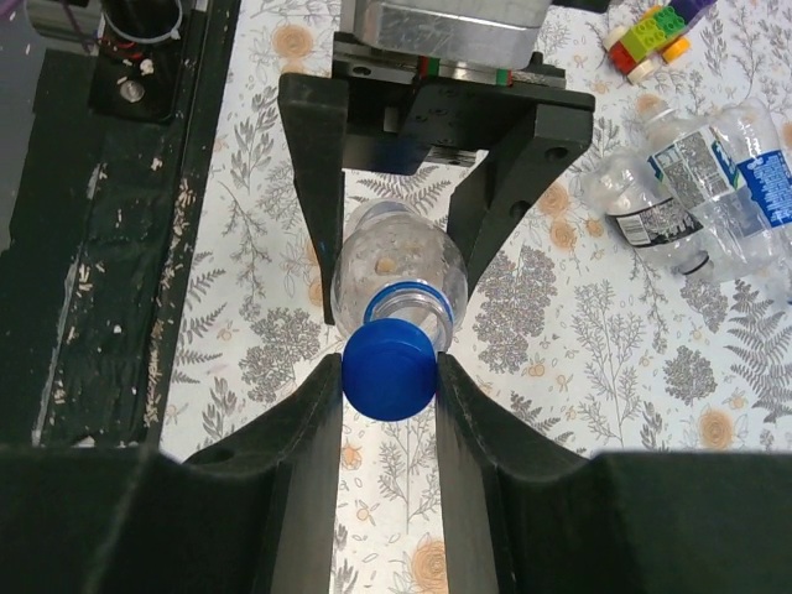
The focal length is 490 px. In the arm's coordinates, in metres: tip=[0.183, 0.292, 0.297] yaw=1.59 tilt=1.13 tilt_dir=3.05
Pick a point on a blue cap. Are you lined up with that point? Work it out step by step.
Blue cap: at (389, 365)
Spot straight below the gripper: (391, 364)
Offset right in the picture ≈ -0.002 m
Offset up in the picture ≈ -0.001 m
Picture right, in the arm's axes = (cos(yaw), sin(yaw)) = (cos(1.59), sin(1.59)) = (-0.019, 1.000)
Picture up, in the arm's axes = (-sin(yaw), cos(yaw)) = (-1.000, -0.019)
Move = offset right * picture right + offset up * picture up = -0.002 * (-0.019, 1.000) + (-0.001) * (-1.000, -0.019) = (0.001, -0.002) m
Goal = tip + move = (0.183, 0.292) + (0.001, -0.002) = (0.184, 0.290) m
Length of the move = sqrt(0.001^2 + (-0.002)^2) = 0.002 m
Lined up (within 0.02 m)? 0.002 < 0.02, so yes
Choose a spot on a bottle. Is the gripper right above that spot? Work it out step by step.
Bottle: at (400, 279)
Spot straight below the gripper: (391, 364)
Offset right in the picture ≈ 0.007 m
Offset up in the picture ≈ 0.034 m
Picture right, in the arm's axes = (cos(yaw), sin(yaw)) = (cos(1.59), sin(1.59)) = (-0.019, 1.000)
Picture up, in the arm's axes = (-sin(yaw), cos(yaw)) = (-1.000, -0.019)
Move = offset right * picture right + offset up * picture up = 0.007 * (-0.019, 1.000) + 0.034 * (-1.000, -0.019) = (-0.034, 0.006) m
Goal = tip + move = (0.183, 0.292) + (-0.034, 0.006) = (0.149, 0.298) m
Length of the move = sqrt((-0.034)^2 + 0.006^2) = 0.035 m
Lined up (within 0.02 m)? 0.035 >= 0.02, so no
